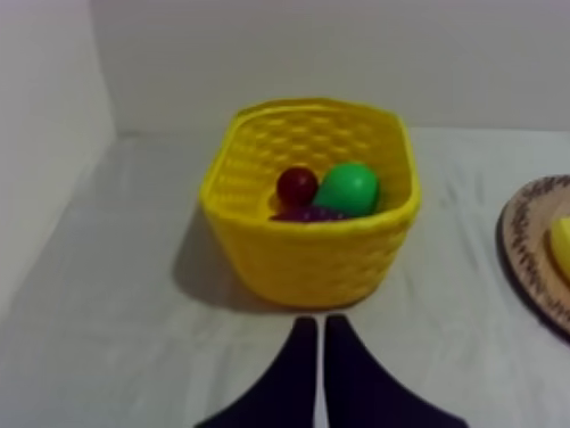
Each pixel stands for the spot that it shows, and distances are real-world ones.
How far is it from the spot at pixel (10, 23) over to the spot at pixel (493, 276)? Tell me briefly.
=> About 0.606 m.
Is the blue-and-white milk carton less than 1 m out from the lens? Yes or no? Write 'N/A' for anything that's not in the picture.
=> N/A
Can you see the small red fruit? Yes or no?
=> yes
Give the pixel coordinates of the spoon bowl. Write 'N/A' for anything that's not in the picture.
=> N/A
